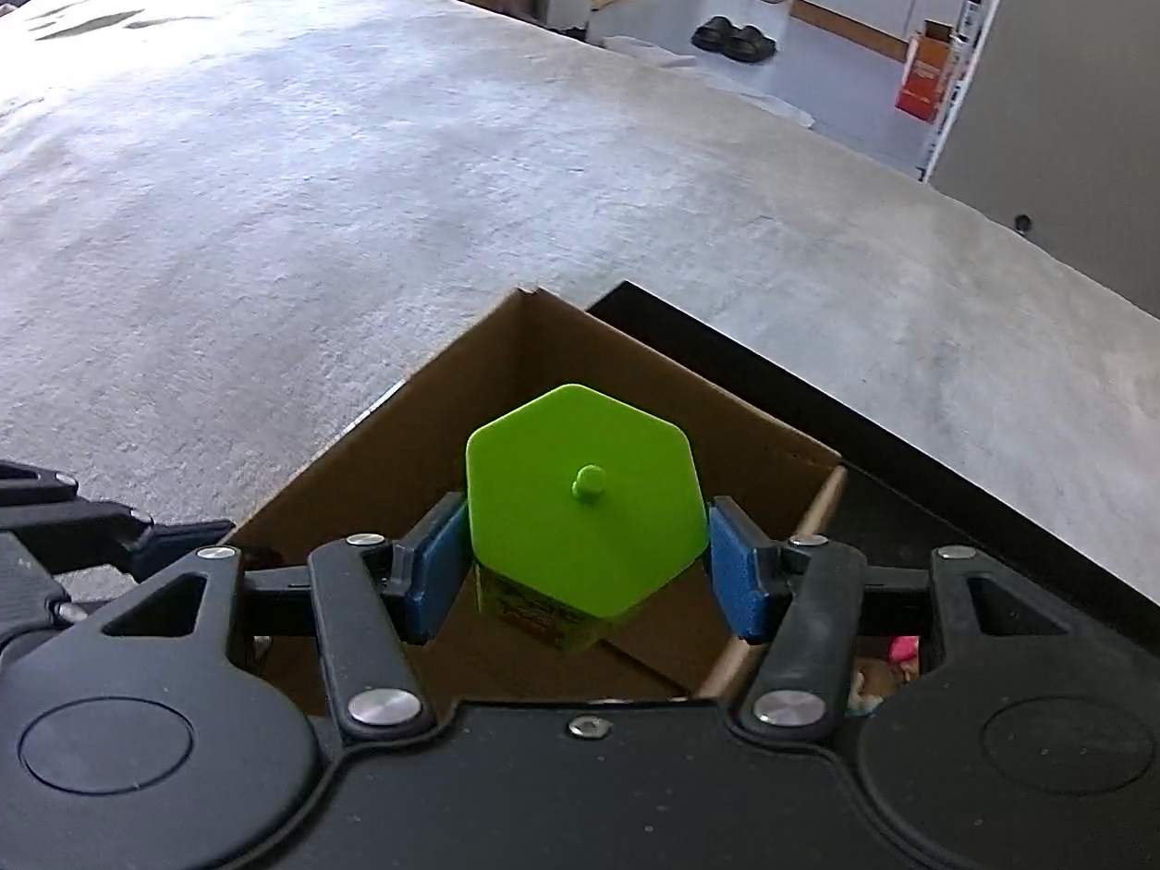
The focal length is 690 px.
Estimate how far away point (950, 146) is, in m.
1.307
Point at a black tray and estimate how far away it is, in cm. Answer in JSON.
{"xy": [893, 466], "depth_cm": 32.3}
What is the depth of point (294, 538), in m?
0.206
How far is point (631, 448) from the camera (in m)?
0.130
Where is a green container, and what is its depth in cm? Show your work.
Pixel: (584, 520)
Endpoints: (513, 410), (653, 594)
Size in pixels = √((653 − 513)² + (594 − 410)²) = 231 px
True size ≈ 4.3 cm
Distance = focal length × true size ÷ size in pixels = 690 × 4.3 ÷ 231 = 12.8 cm
